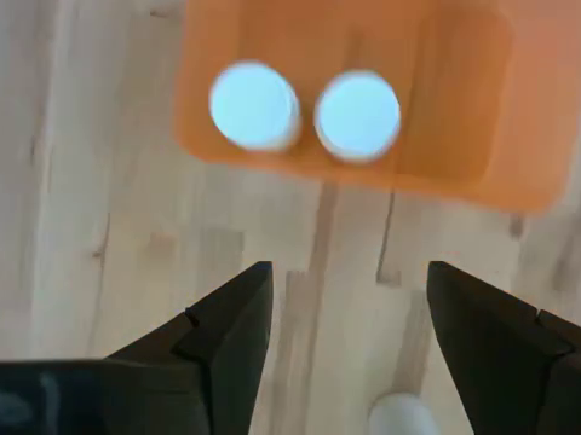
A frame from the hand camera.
> Compute the depth of the surface at x=521, y=328 in camera coordinates.
approx. 6.5 centimeters
> From the camera's viewpoint, is the surface at x=391, y=94 closer in than the white cap seen at x=401, y=416? (yes/no)
yes
> depth from camera for the surface at x=449, y=286
approx. 8.8 centimeters
> What is the distance between the surface at x=370, y=129 and the surface at x=449, y=286, measured point to point?
approx. 9.9 centimeters
> need distance the surface at x=482, y=410 to the white cap seen at x=401, y=416
approx. 21.0 centimeters
> What depth would a depth sensor at the camera report for the surface at x=370, y=129?
approx. 17.1 centimeters
> Is distance camera to the surface at x=183, y=220 smaller than 58 centimeters? (yes/no)
yes
> How far do you reckon the surface at x=391, y=94 is from the surface at x=183, y=220?
approx. 15.4 centimeters
